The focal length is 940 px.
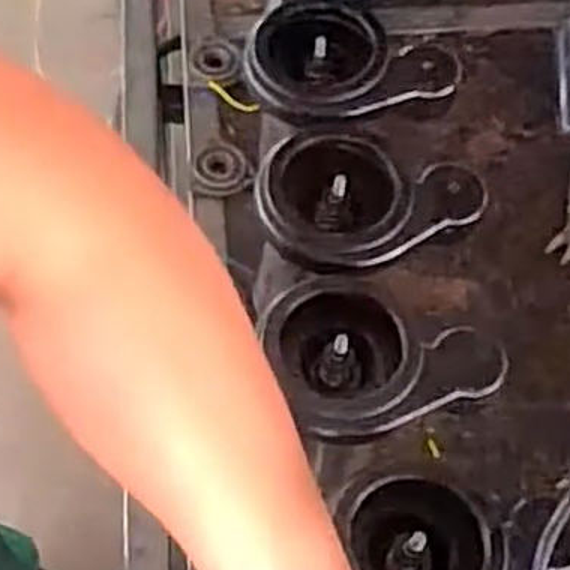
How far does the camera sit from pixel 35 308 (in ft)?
1.193

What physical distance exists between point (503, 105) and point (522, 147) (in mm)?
54

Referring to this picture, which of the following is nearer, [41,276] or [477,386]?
[41,276]

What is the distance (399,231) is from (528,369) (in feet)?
0.800

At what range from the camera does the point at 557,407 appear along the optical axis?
85.8 centimetres

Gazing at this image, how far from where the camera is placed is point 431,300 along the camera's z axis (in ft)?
2.979

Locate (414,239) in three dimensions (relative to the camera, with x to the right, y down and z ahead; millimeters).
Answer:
(95, -32, 718)

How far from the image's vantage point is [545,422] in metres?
0.853

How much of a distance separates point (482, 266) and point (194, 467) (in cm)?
58.2

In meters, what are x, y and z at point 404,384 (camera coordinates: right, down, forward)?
(0.080, 0.068, 0.644)

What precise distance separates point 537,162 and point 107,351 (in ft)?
2.315

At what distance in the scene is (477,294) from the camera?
0.906 metres

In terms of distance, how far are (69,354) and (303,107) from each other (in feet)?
1.460

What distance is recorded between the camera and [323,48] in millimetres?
803

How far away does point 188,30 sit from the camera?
1074 millimetres

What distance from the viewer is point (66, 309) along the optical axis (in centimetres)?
36.5

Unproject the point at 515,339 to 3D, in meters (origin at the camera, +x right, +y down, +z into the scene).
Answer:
(0.210, 0.052, 0.886)

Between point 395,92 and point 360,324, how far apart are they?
0.684 ft

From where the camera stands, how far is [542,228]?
958 mm
